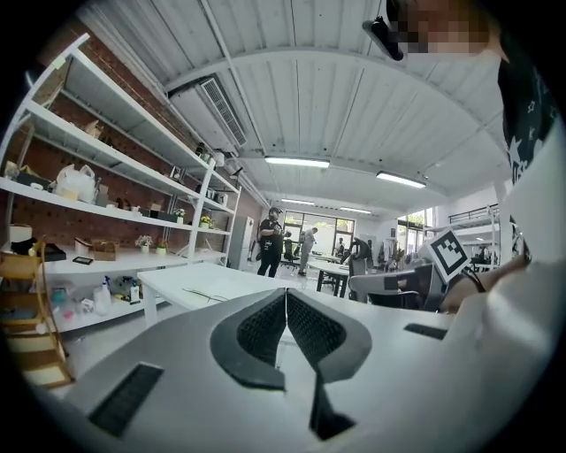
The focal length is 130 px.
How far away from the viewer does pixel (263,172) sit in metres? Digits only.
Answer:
3.73
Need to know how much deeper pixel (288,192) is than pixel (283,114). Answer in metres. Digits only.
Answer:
2.88
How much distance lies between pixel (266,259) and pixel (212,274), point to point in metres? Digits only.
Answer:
1.97
